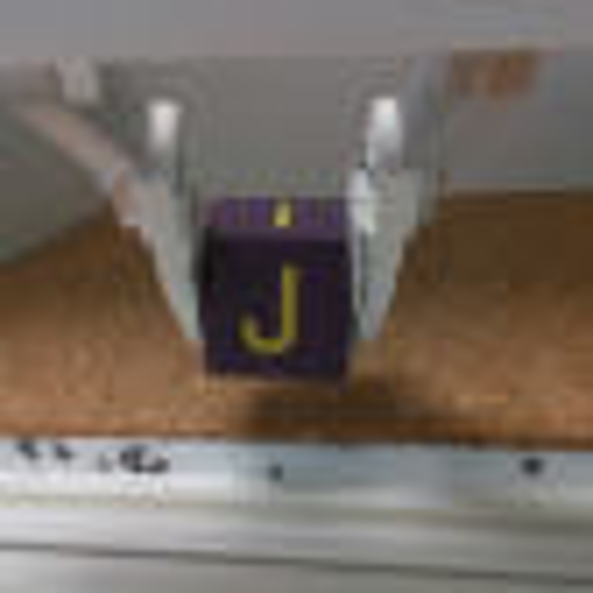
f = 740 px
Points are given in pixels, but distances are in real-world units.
(1) Distance from point column 24, row 307 to point column 349, row 398?
Solution: 16.1 centimeters
(2) Compute the depth of point column 88, row 201 in camera coordinates.
Solution: 45.6 centimeters
(3) How far does the camera sit from point column 24, row 307?
Solution: 30.5 centimeters
